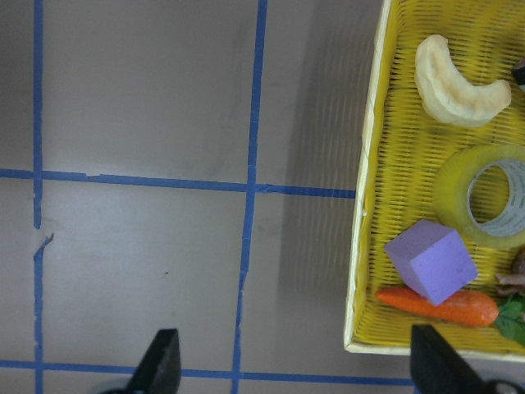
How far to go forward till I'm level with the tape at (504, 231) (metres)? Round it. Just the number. 0.25
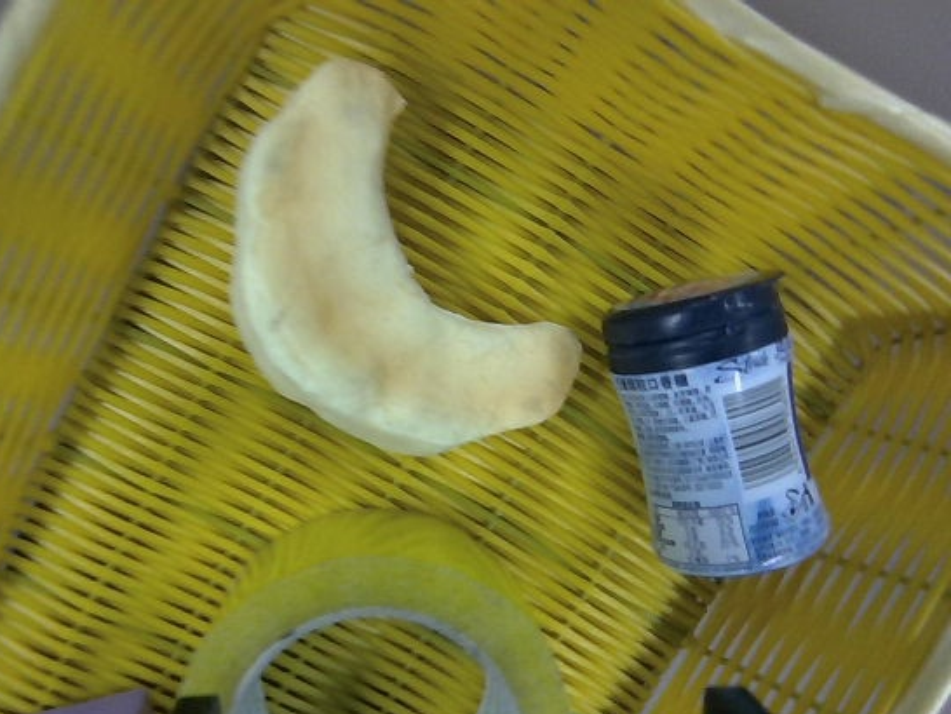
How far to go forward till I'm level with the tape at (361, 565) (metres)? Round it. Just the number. 0.05
